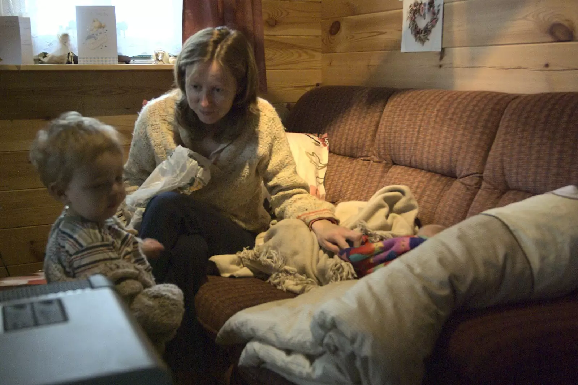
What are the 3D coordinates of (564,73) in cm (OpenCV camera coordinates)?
(87, -37, 179)

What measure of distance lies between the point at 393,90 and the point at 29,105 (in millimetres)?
1534

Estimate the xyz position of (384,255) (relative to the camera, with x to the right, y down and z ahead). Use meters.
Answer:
(0.26, 0.17, 1.58)

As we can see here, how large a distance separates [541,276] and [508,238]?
100 millimetres

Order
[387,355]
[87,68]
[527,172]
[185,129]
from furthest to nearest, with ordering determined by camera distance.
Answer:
1. [87,68]
2. [185,129]
3. [527,172]
4. [387,355]

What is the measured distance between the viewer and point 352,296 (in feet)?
3.70

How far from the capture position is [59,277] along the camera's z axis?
115 centimetres

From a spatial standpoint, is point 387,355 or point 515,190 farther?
point 515,190

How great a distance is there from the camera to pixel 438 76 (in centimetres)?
230

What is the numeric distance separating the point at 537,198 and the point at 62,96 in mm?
1975

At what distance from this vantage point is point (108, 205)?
1196mm

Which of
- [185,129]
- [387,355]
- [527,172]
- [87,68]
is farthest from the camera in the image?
[87,68]

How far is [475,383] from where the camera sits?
1.03 m

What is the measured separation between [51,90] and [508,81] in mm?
1845

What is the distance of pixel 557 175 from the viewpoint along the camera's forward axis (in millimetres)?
1544

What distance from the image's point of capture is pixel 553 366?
1.09m

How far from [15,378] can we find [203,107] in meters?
1.33

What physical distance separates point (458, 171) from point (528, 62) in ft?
1.44

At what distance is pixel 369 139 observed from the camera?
7.60 ft

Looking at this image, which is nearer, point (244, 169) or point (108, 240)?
point (108, 240)

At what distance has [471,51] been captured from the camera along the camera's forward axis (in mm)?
2125

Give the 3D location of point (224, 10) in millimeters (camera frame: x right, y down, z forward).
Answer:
(-298, -837, 2631)
